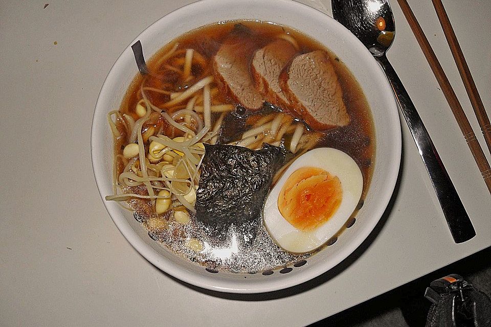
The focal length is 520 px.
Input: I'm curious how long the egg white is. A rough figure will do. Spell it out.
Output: Two inches.
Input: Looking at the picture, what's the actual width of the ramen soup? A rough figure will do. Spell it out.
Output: Six inches.
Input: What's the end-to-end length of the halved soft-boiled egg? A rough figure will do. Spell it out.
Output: Two inches.
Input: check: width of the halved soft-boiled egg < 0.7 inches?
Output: No.
